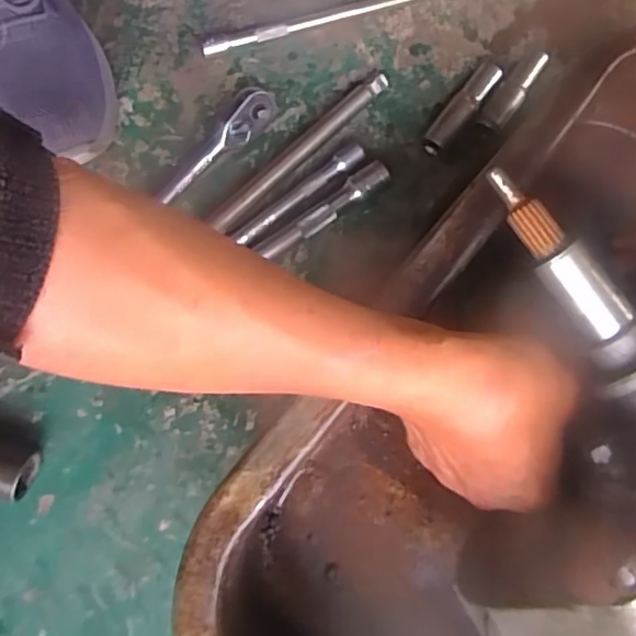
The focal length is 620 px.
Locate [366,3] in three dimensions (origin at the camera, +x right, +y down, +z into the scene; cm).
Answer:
(3.8, -24.5, 44.4)

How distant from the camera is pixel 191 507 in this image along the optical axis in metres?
0.40

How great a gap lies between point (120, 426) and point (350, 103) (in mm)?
257

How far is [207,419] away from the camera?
410 millimetres

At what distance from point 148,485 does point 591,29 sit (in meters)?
0.44

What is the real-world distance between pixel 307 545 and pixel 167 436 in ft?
0.34

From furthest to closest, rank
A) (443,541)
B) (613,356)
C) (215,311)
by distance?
1. (443,541)
2. (613,356)
3. (215,311)

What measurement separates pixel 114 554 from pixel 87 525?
2.2 cm

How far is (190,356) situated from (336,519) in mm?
217

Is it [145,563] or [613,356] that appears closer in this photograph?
[613,356]

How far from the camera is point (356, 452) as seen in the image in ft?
1.32

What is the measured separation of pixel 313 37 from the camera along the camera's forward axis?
0.44 meters

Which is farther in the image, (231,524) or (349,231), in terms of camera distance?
(349,231)

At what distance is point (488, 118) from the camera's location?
0.41 metres

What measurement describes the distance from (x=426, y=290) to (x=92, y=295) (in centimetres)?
17.6

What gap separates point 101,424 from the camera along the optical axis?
39.8 cm

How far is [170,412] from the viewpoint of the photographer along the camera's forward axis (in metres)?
0.41

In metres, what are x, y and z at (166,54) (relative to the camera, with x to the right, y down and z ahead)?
(-0.113, -0.195, 0.431)

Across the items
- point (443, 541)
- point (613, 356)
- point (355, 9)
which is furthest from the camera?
point (355, 9)

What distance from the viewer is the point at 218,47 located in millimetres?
419

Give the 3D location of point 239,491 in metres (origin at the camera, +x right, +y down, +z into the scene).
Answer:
(-0.034, 0.072, 0.305)

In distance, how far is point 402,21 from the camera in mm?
441

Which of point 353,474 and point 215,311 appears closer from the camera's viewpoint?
point 215,311
